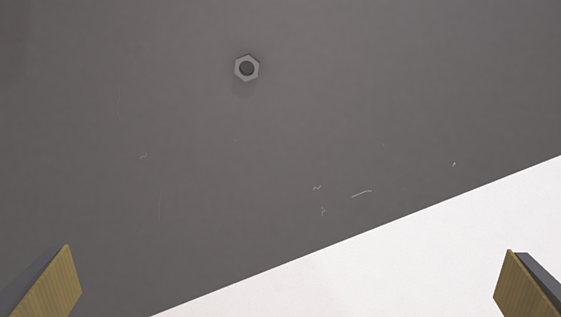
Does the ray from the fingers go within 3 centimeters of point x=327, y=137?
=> no
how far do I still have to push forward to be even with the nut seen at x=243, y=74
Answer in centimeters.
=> 20.7 centimeters
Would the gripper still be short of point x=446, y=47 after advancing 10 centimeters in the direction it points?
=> yes
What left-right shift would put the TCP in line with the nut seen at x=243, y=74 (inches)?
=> 1.2 inches left
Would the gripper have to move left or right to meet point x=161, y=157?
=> left
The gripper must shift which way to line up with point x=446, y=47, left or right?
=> right
